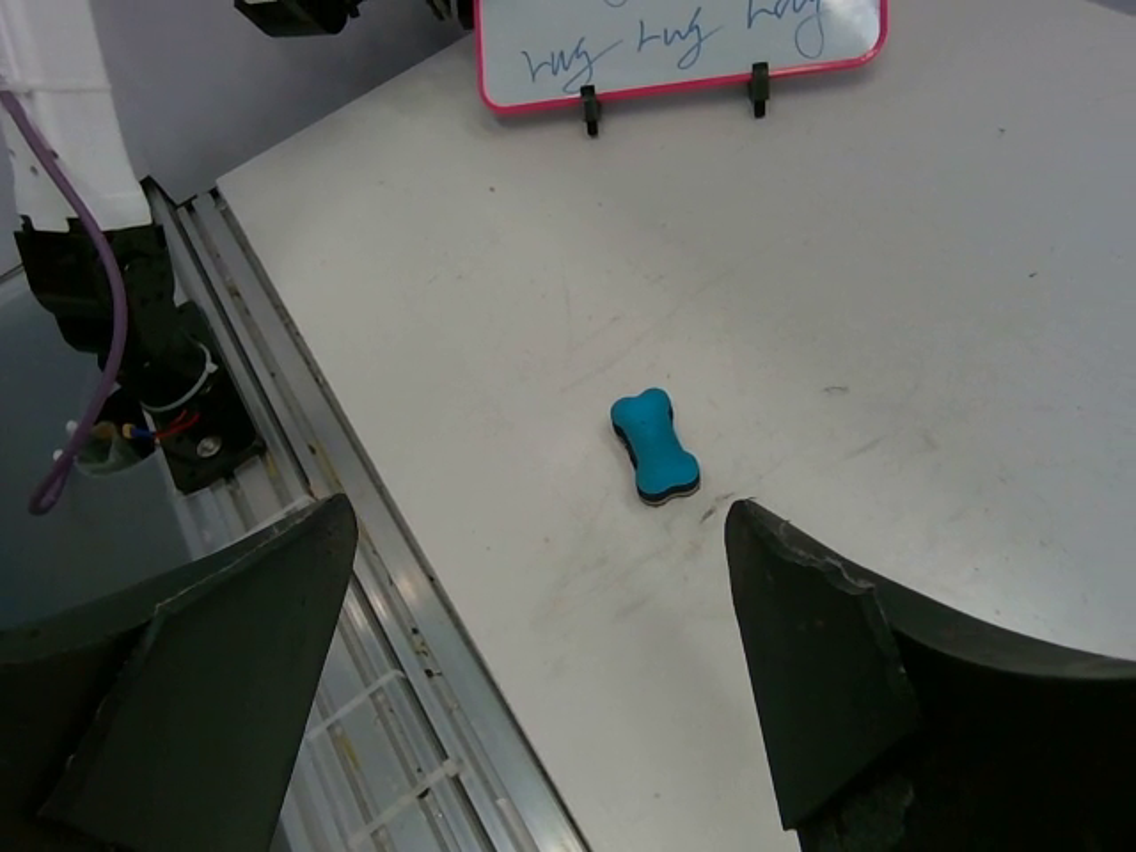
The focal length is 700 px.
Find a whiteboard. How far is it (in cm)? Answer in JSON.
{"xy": [542, 48], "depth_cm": 61.8}
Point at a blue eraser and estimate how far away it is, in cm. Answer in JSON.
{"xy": [664, 465], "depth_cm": 42.2}
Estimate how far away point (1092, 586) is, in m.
0.354
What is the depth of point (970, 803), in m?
0.063
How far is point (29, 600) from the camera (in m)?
0.497
